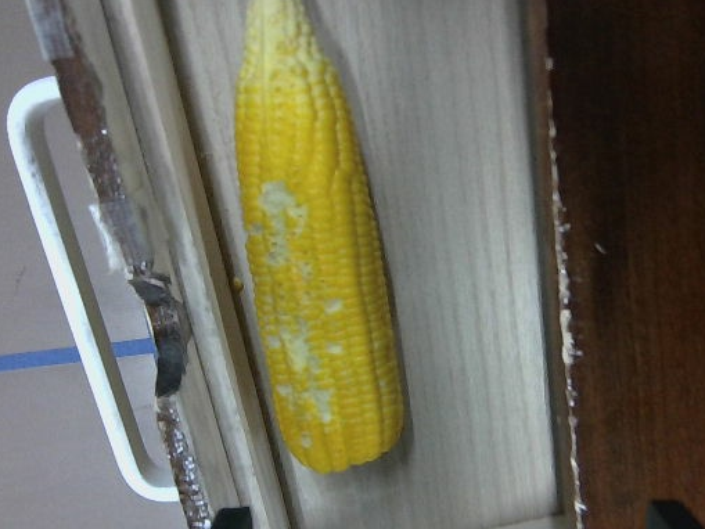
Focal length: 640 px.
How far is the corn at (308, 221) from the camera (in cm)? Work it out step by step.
Actual size ~ 4.5 cm
Opposite edges: (247, 231), (373, 211)
Size in the image = sqrt((373 - 247)**2 + (231 - 211)**2) = 128 px
Distance from the camera = focal length * actual size / size in the image = 640 * 4.5 / 128 = 22.5 cm
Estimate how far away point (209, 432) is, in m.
0.227
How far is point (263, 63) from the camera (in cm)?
21.2
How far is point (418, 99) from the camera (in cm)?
24.1
